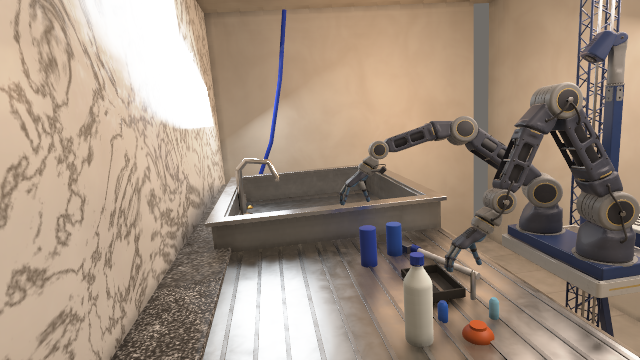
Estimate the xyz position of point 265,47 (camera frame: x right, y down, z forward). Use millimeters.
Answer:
(-463, -1125, 3129)

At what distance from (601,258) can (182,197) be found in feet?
5.287

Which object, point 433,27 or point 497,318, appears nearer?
point 497,318

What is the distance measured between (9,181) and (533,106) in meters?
1.234

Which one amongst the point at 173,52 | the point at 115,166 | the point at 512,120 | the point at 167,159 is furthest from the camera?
the point at 512,120

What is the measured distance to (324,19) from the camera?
3156mm

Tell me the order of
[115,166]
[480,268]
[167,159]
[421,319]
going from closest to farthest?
[421,319]
[115,166]
[480,268]
[167,159]

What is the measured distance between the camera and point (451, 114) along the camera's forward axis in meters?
3.461

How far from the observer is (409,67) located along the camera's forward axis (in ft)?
10.923

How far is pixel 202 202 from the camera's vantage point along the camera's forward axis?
2182 millimetres

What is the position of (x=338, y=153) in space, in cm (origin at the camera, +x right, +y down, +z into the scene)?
(16.9, -24.3, 337.5)

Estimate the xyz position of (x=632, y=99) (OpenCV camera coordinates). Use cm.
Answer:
(183.7, -47.3, 216.7)

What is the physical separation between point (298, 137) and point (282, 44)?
2.657 feet

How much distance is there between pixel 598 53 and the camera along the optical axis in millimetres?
1143

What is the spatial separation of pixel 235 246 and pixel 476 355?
3.420 feet

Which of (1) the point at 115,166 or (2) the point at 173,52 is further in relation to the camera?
(2) the point at 173,52

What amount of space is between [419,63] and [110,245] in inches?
119.88

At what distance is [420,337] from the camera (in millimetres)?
855

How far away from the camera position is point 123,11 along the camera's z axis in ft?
3.964

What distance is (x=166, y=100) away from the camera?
1.620 m

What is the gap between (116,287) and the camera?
95.6 centimetres

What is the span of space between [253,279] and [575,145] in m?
1.082
